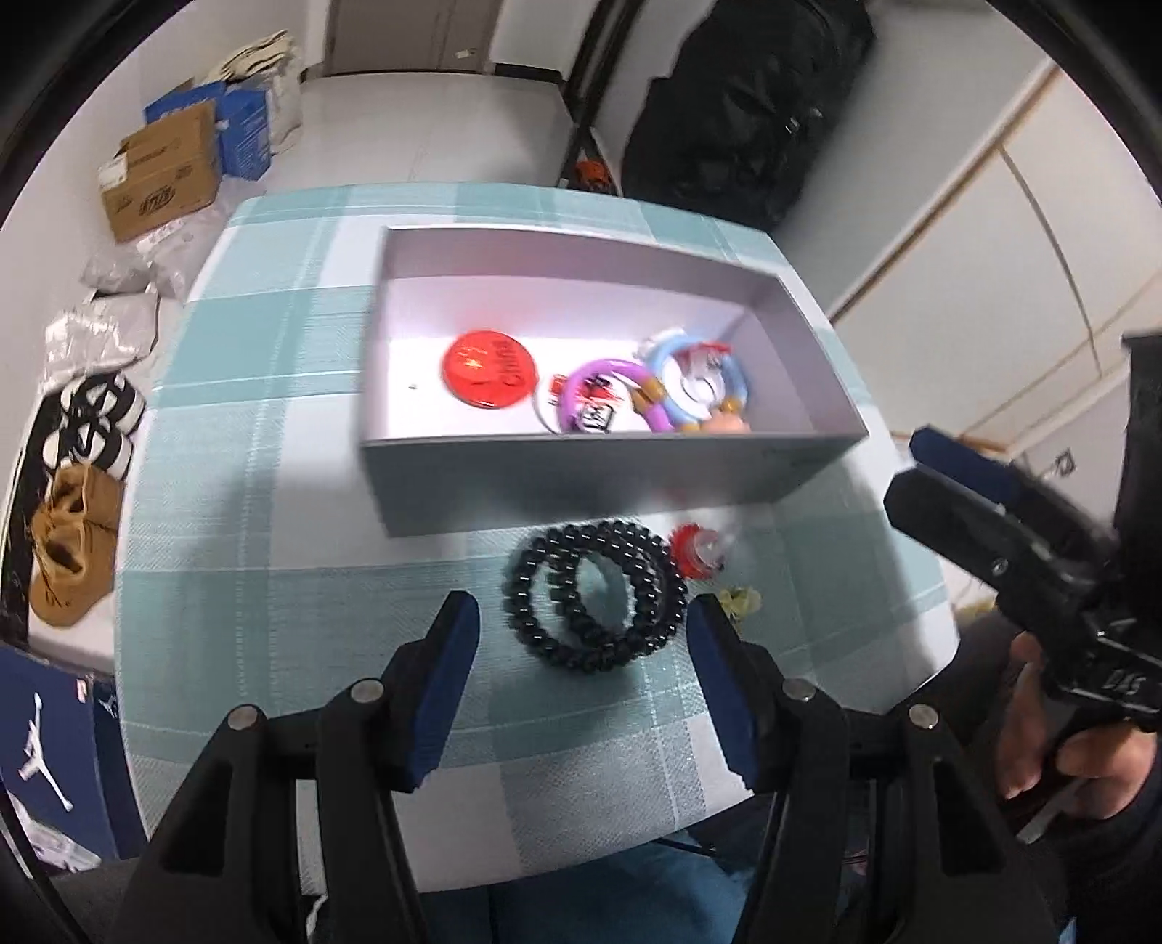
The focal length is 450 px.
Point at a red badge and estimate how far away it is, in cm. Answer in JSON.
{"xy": [489, 367], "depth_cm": 18.2}
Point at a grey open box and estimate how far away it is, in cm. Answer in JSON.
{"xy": [582, 476], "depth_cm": 13.4}
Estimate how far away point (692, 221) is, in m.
0.309
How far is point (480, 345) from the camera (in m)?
0.186
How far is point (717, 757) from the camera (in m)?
0.145
